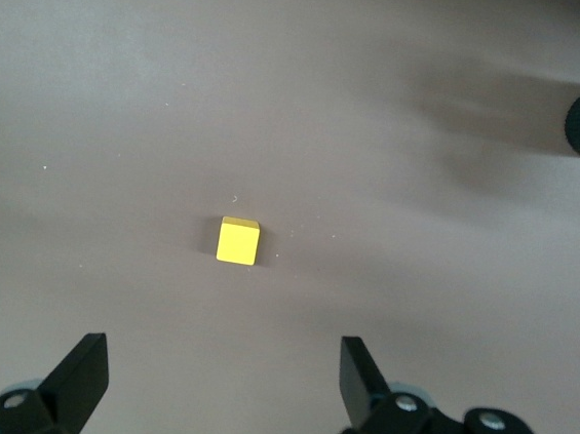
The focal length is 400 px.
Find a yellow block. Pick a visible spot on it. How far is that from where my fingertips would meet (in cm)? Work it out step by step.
Where the fingertips would meet: pixel (227, 346), depth ≈ 16.4 cm
Yellow block: pixel (238, 233), depth ≈ 50.7 cm
Ahead = object depth − fingertip depth = 50.7 − 16.4 = 34.3 cm
Right of the fingertips ≈ -0.9 cm
Down from the fingertips ≈ -1.9 cm
Total distance = √(ahead² + right² + down²) = √(34.3² + (-0.9)² + (-1.9)²) = 34.4 cm
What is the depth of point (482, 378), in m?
0.59
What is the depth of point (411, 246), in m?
0.56
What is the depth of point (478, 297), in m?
0.57
